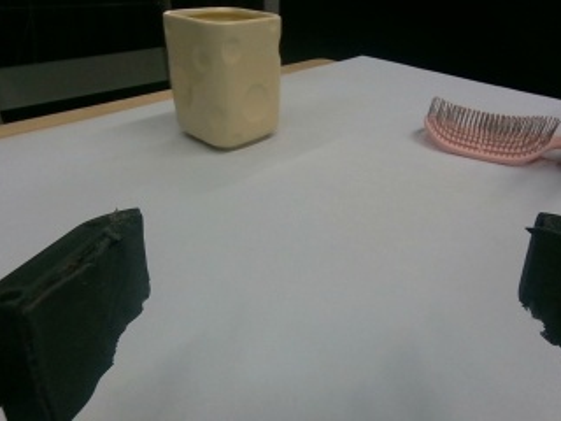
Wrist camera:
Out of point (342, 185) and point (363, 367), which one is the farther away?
Point (342, 185)
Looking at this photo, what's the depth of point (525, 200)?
0.295 metres
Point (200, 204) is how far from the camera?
0.283 metres
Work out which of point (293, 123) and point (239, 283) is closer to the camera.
Point (239, 283)
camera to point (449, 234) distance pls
0.257 metres
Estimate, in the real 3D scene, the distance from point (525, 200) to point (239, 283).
0.239 metres
